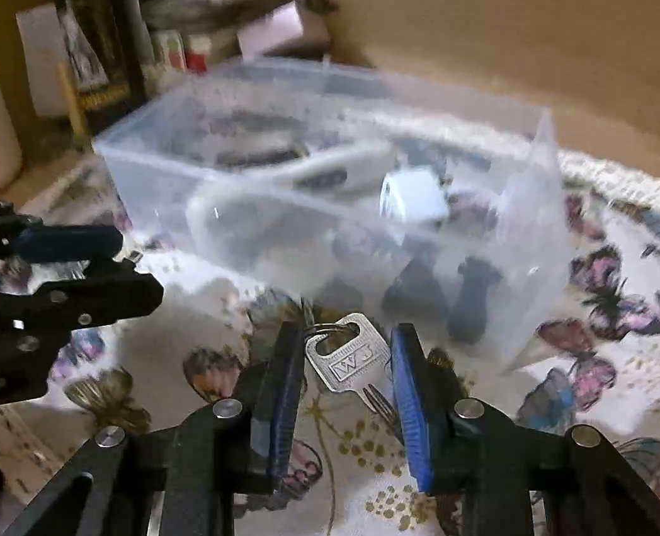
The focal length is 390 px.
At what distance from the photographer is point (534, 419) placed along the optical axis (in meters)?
0.156

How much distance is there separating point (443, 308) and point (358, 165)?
0.129m

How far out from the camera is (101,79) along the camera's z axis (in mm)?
294

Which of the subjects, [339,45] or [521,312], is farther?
[339,45]

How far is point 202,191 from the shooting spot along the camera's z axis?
18.0 cm

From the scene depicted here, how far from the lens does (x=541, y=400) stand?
16.3 cm

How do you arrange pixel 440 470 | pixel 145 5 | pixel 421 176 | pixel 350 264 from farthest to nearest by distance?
pixel 145 5 > pixel 421 176 > pixel 350 264 > pixel 440 470

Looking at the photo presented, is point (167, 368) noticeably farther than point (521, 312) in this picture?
Yes

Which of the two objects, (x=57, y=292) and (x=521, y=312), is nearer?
(x=57, y=292)

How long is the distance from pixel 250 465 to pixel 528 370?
157 millimetres

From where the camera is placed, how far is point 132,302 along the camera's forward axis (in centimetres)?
14.3

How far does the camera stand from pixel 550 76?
0.307 metres

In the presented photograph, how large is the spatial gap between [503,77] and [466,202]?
176 mm

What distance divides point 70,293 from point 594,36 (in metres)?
0.437

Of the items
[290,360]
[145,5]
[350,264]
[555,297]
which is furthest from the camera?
[145,5]

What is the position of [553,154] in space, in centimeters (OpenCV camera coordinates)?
(12.0, -5.9, 17.7)

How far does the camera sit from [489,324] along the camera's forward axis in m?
0.160

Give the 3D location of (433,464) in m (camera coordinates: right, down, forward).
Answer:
(0.020, 0.039, 0.067)

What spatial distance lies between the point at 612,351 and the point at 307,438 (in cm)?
17.3

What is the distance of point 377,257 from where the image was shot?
0.530 feet

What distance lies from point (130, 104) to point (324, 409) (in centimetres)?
34.6

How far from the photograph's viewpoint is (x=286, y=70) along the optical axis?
0.284 m

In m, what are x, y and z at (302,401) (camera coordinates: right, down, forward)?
(-0.013, 0.061, 0.171)
